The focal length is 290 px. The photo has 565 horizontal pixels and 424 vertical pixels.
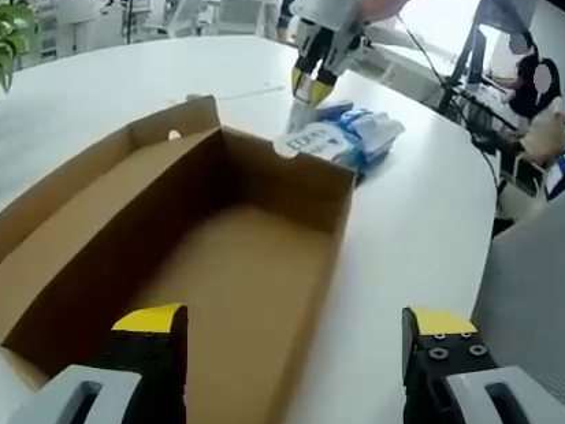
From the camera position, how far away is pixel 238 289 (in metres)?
0.26

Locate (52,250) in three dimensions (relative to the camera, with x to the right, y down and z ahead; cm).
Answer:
(-17.0, 3.3, 16.4)

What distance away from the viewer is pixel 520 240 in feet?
1.07

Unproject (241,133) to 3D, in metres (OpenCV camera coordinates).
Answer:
(-0.043, -0.082, 0.292)

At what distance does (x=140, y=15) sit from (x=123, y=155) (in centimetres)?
401.2

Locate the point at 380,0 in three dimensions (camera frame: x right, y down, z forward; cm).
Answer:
(13.4, -28.3, 29.9)

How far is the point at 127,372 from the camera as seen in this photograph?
66 millimetres

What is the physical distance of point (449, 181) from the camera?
1.678 feet

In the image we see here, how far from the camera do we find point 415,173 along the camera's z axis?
50.1 centimetres

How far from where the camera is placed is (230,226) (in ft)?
1.03

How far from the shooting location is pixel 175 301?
23.4 cm

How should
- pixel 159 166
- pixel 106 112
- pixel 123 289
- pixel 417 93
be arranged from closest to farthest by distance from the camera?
pixel 123 289
pixel 159 166
pixel 106 112
pixel 417 93

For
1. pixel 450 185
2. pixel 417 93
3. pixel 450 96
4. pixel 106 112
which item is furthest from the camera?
pixel 417 93

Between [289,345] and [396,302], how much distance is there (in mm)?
129

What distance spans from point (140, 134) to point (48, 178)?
140 millimetres

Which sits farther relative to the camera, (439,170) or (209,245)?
(439,170)

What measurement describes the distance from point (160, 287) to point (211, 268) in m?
0.05

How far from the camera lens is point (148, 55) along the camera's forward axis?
73.0 cm

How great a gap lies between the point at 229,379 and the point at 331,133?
321mm

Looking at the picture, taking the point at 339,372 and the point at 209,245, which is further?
the point at 209,245

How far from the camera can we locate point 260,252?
29.5cm

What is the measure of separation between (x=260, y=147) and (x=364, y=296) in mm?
188

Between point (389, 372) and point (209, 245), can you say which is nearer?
point (389, 372)
